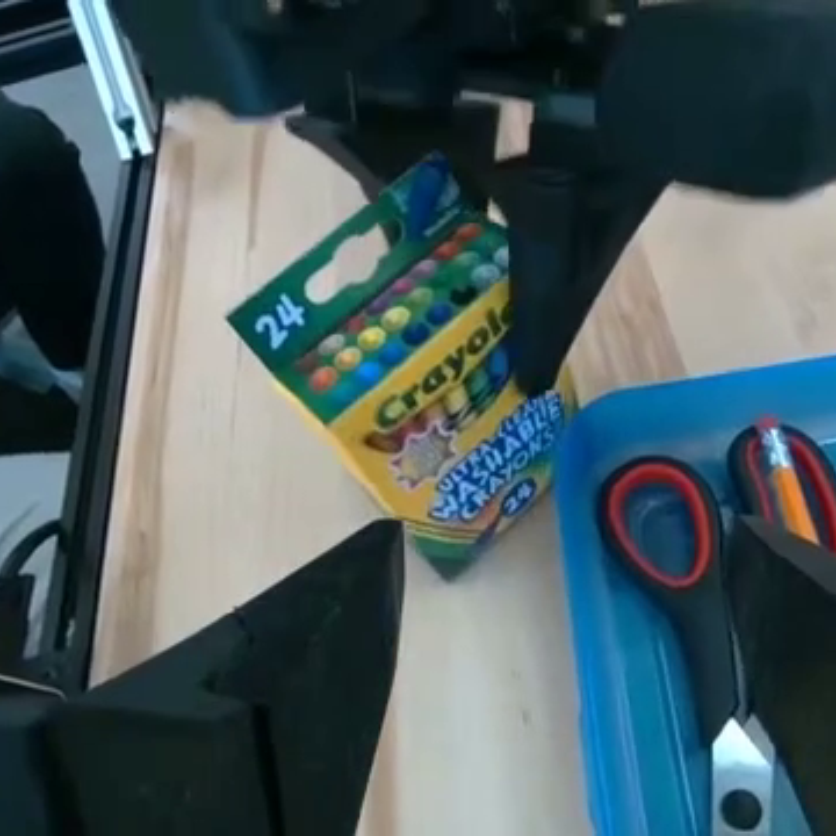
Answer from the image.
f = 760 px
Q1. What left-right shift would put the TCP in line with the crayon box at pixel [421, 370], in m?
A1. 0.028 m left

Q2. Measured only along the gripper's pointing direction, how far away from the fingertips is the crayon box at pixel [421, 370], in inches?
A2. about 3.2 in

